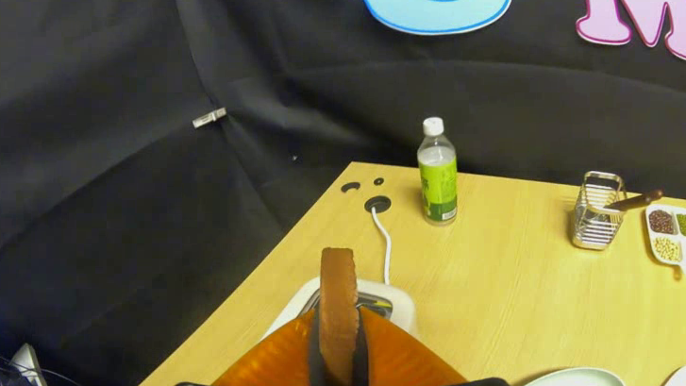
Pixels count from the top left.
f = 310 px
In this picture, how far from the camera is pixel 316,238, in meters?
It's about 0.610 m away.
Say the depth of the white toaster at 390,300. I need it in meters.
I'd estimate 0.245 m.
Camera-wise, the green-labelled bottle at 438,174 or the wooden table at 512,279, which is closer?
It's the wooden table.
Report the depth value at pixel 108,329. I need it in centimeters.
Estimated at 56.9 cm.
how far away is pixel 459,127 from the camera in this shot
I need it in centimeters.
Its depth is about 61.7 cm.
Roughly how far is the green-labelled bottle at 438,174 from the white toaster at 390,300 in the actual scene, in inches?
About 11.7 in.
